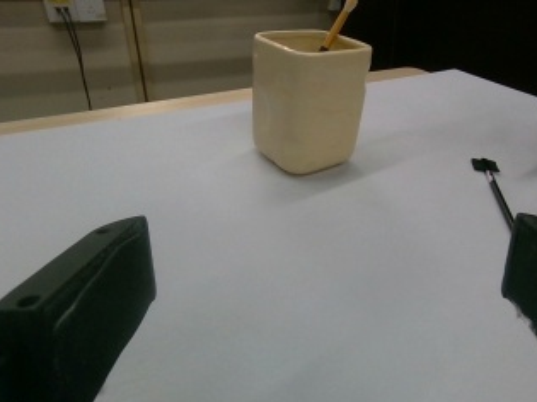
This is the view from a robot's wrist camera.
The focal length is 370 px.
What does the cup at [307, 99] measure lengthwise in cm? Tell me briefly.
Roughly 13.7 centimeters at its longest.

width of the cup at [307, 99] in cm? Tell me briefly.
Around 9.7 centimeters across.

